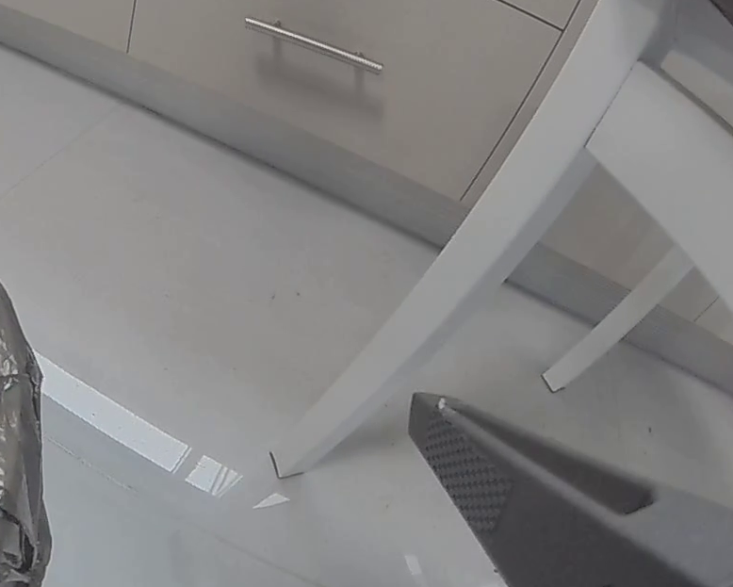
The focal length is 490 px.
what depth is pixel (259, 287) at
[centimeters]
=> 54.0 cm
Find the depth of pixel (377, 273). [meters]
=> 0.641 m
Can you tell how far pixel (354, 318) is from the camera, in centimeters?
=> 57.8 cm
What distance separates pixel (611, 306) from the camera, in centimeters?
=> 74.8 cm
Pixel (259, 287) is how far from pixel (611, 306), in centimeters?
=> 52.1 cm
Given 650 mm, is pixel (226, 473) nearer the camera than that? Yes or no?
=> yes
